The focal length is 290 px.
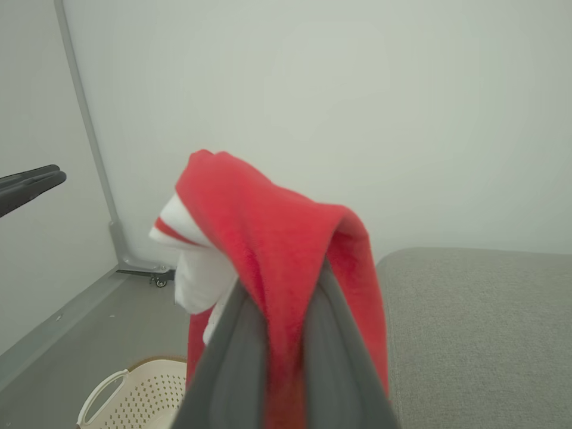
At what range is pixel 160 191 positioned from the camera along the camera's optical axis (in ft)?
3.312

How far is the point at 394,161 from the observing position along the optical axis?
2.553 ft

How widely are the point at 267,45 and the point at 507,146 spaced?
0.625 meters

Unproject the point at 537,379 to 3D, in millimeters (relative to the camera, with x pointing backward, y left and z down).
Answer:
(-294, -247, 162)

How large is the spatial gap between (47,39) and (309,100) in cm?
81.3

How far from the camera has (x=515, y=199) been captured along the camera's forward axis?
74.6 cm

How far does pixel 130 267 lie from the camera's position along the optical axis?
3.605 feet

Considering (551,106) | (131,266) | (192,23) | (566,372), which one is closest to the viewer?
(566,372)

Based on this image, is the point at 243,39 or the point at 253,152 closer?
the point at 243,39

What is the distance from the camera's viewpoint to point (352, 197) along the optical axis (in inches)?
33.24

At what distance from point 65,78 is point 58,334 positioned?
81.2cm

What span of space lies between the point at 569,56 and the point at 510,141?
0.191 metres

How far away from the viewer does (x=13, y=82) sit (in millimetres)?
740

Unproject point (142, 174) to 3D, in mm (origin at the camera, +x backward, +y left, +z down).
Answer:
(-1000, 498, -140)

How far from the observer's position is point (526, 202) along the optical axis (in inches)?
29.20

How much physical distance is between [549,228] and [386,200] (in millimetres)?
395

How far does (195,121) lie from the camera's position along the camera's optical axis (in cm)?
87.7

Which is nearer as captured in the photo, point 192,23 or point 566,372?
point 566,372

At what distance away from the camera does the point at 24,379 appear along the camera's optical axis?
0.743 m

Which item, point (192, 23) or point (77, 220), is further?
point (77, 220)

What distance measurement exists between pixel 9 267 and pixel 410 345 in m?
0.962

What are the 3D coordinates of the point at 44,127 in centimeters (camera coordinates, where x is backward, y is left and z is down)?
(-82.7, 71.7, -26.0)

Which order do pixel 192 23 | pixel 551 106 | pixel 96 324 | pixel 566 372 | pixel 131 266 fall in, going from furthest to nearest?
1. pixel 131 266
2. pixel 96 324
3. pixel 192 23
4. pixel 551 106
5. pixel 566 372
